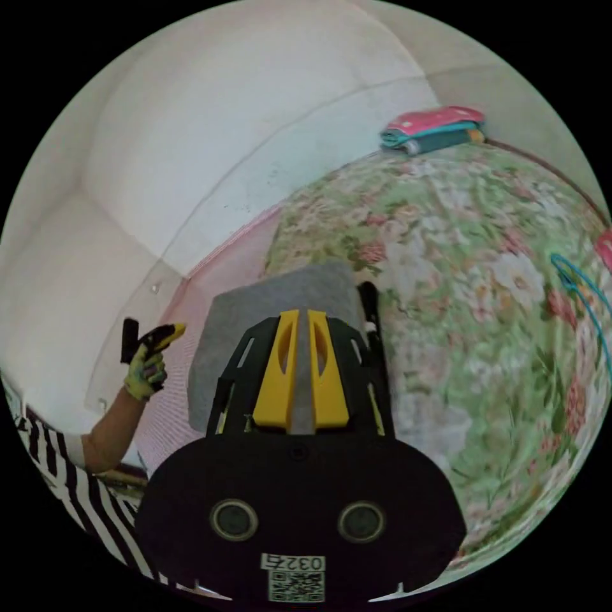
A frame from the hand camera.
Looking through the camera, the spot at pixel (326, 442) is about 1.8 inches away.
